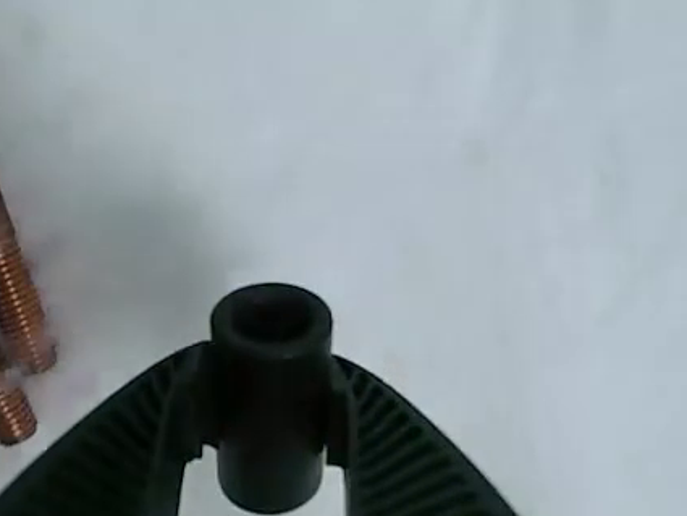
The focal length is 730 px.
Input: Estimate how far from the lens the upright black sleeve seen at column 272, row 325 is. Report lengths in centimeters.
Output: around 12.9 cm
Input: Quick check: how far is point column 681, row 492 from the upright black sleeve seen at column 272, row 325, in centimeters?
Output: around 10.0 cm
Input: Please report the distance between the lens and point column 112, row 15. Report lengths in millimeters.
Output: around 152 mm
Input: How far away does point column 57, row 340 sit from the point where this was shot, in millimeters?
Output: around 160 mm
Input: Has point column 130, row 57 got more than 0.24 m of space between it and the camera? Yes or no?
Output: no
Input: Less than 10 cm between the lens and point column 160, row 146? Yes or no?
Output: no
